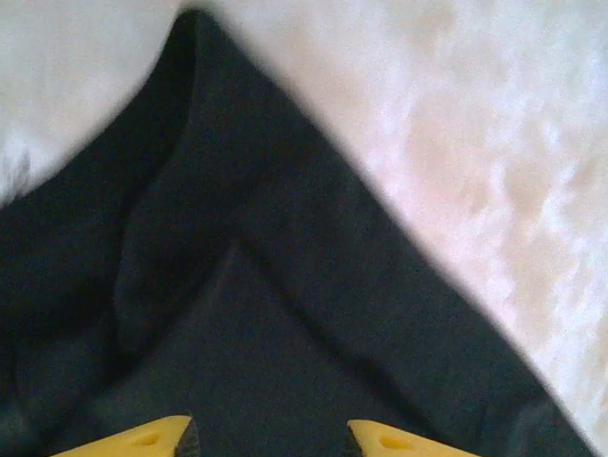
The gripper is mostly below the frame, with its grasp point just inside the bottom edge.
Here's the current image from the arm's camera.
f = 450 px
Work out how far left or right the black cloth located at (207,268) is from the claw. Measure in millimeters. Answer in a sentence.
Measured left/right from the fingertips, the black cloth sits 26 mm left.

tcp to the black cloth along the approach axis, how far
Measure in millimeters. Answer in a sentence.
The remaining forward travel before the fingers are even with the black cloth is 98 mm.

